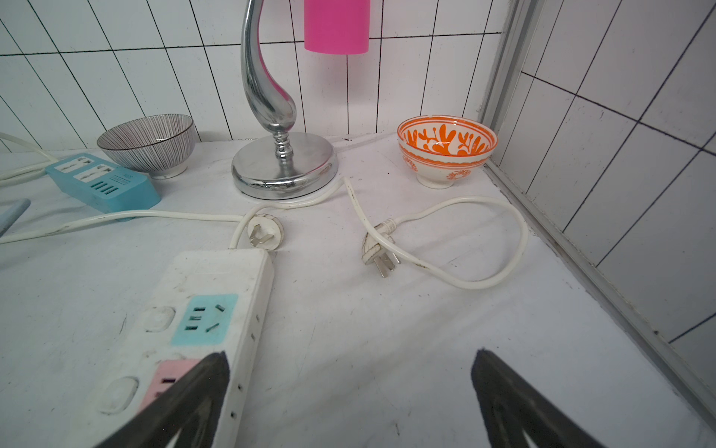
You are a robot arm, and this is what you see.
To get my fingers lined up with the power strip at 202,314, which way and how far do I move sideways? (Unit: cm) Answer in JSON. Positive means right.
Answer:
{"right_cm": -10.2}
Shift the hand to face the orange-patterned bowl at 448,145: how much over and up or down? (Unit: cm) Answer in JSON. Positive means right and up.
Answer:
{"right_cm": 13.3, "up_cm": 2.5}
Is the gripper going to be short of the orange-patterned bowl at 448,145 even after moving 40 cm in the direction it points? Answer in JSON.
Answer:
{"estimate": false}
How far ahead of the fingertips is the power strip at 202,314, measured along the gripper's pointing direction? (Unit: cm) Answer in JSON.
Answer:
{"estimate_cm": 6.7}
